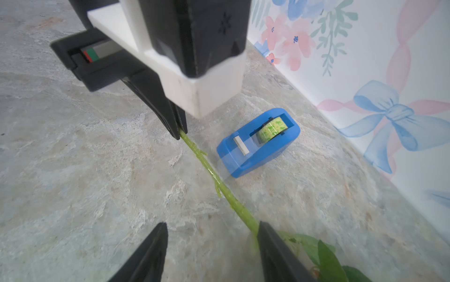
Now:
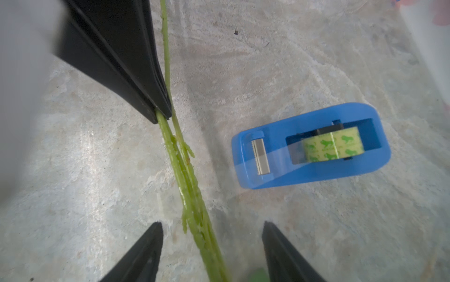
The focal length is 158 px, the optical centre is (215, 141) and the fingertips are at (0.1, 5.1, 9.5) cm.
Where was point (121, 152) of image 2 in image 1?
[138, 180]
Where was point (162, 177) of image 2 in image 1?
[177, 189]
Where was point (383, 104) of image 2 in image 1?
[288, 110]
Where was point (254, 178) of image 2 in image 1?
[241, 161]
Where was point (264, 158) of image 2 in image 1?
[243, 145]
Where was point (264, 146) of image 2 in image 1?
[241, 139]
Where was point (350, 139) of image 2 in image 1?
[279, 122]
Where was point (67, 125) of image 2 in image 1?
[83, 173]
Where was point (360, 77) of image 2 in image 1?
[271, 99]
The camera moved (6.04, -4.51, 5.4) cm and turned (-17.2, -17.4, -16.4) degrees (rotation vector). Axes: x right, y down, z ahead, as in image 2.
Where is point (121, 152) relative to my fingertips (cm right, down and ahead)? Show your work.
Same point in image 1: (138, 180)
Lens distortion: small
Without the rotation = (138, 180) rotated by (17.2, 17.4, 16.4) degrees = (191, 116)
Shift in x = 191 - 121 = 70 px
Pixels from centre = 191 - 215 = -24 px
Depth = (focal length * move right - pixels from centre * move ahead) / shift = (158 * 6.04 - (-24) * 5.4) / 70 = (954.32 - (-129.6)) / 70 = 1083.92 / 70 = 15.5 cm
Right of the camera = (x - centre x) * depth / focal length = (121 - 215) * 15.5 / 158 = -9.2 cm
Down from the camera = (y - centre y) * depth / focal length = (152 - 141) * 15.5 / 158 = 1.1 cm
Offset = (right, down, depth) - fingertips = (-9.2, 1.1, 15.5) - (0.1, 5.1, 9.5) = (-9.3, -4.0, 6.0) cm
Is that point where the fingertips would close? no
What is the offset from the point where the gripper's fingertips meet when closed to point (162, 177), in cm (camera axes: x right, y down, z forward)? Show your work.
Same point in image 1: (177, 189)
Lens distortion: small
Without the rotation = (177, 189) rotated by (17.2, 17.4, 16.4) degrees = (221, 135)
Shift in x = 221 - 162 = 59 px
Pixels from centre = 221 - 215 = 6 px
Depth = (focal length * move right - pixels from centre * move ahead) / shift = (158 * 6.04 - 6 * 5.4) / 59 = (954.32 - 32.4) / 59 = 921.92 / 59 = 15.6 cm
Right of the camera: about -5.2 cm
Down from the camera: about 3.4 cm
Offset = (right, down, depth) - fingertips = (-5.2, 3.4, 15.6) - (0.1, 5.1, 9.5) = (-5.3, -1.7, 6.1) cm
Is that point where the fingertips would close? no
